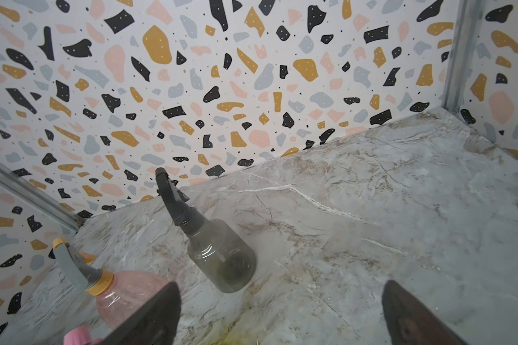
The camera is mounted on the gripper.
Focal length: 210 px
Lateral offset direction of the pink bottle seen at column 122, row 291 relative to the TCP: left or right? Tell me briefly. Left, that's it.
I need the approach-axis distance from the fingertips to the pink bottle seen at column 122, row 291. I need it in cm. No need to be exact. Tell me briefly. About 14 centimeters along the axis.
